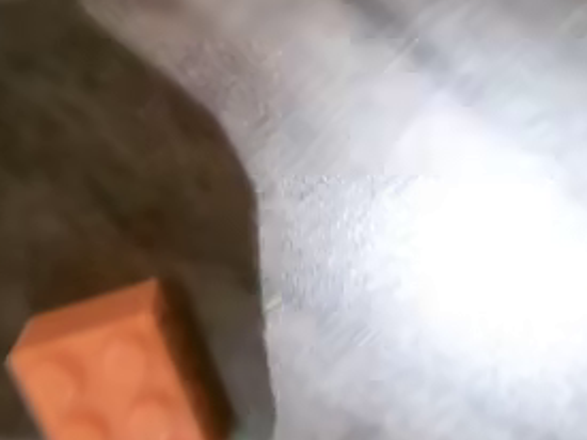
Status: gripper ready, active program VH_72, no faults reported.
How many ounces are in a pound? 16 ounces
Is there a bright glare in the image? Yes, there is a strong white glare on the right side.
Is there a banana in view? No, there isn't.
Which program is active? VH_72
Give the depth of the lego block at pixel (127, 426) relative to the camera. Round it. 8 cm
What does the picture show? A blurry close-up shows an orange toy brick with round studs at the lower left, on or near a dark area beside a pale grey surface with a bright glare.
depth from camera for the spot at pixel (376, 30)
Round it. 9 cm
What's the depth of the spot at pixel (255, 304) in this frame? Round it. 9 cm
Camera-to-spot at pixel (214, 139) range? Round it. 9 cm
